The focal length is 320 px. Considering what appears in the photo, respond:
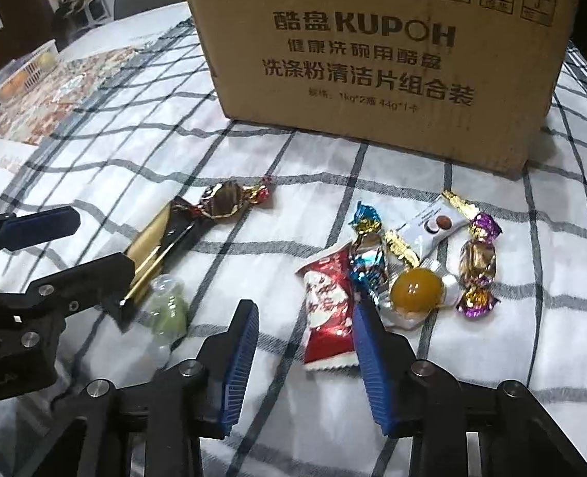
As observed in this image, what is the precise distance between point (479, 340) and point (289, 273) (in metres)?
0.10

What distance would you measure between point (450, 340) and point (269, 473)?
0.10m

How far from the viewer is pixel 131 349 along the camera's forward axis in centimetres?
15.8

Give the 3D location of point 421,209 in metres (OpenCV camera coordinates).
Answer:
(0.076, -0.017, 0.179)

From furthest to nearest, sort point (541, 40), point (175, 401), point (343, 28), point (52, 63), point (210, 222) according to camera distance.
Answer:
point (52, 63) → point (210, 222) → point (343, 28) → point (541, 40) → point (175, 401)

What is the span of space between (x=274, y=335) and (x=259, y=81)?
0.16m

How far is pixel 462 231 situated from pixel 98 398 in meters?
0.18

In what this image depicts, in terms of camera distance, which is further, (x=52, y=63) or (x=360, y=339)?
(x=52, y=63)

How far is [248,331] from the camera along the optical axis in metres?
0.10

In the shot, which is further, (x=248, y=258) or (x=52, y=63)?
(x=52, y=63)

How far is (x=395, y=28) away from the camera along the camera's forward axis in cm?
13.1

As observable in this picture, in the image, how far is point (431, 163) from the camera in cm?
19.5

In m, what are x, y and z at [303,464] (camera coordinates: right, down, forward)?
(0.003, 0.100, 0.115)

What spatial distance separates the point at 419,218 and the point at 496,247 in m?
0.05

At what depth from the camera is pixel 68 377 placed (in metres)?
0.15

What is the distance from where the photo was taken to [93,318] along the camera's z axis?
17.2 cm

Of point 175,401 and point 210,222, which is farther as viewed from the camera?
point 210,222

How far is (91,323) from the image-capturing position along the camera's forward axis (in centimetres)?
17.0

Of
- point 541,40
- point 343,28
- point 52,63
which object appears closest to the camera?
point 541,40

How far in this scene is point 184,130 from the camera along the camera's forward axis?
260mm

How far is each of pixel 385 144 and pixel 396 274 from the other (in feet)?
0.33

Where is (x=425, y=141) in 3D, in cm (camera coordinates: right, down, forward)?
(8.5, -6.2, 18.6)

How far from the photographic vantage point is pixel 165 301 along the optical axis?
0.17 meters
